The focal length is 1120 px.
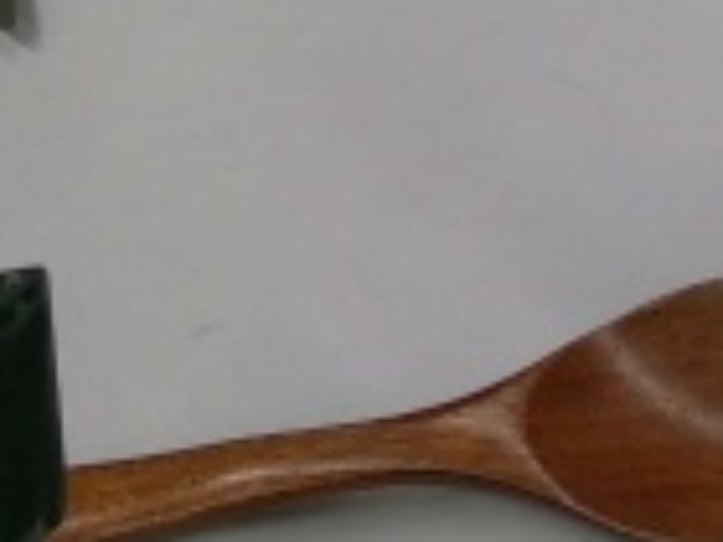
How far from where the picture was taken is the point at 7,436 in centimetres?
8.1

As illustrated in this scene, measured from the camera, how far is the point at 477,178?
192 mm

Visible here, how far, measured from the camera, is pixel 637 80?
0.650 ft

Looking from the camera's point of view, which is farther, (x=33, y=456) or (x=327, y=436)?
(x=327, y=436)

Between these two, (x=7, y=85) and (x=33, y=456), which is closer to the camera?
(x=33, y=456)

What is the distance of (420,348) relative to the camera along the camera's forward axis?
17.3 cm

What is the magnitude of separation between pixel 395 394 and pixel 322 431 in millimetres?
15

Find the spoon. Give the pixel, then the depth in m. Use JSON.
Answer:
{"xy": [601, 436], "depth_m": 0.144}

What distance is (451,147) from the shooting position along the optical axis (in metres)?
0.199

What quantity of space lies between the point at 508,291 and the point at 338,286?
28 mm

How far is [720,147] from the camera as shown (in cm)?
18.3

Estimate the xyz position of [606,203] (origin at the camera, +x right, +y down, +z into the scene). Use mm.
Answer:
(41, -11, 181)

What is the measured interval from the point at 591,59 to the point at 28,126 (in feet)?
0.368

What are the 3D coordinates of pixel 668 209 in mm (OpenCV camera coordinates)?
(50, -10, 178)

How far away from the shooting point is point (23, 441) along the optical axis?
0.272 feet

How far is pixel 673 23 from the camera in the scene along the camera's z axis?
0.205m

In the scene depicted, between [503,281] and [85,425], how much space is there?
6.9cm

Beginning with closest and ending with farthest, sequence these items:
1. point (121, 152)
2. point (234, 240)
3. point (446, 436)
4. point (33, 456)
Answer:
point (33, 456)
point (446, 436)
point (234, 240)
point (121, 152)
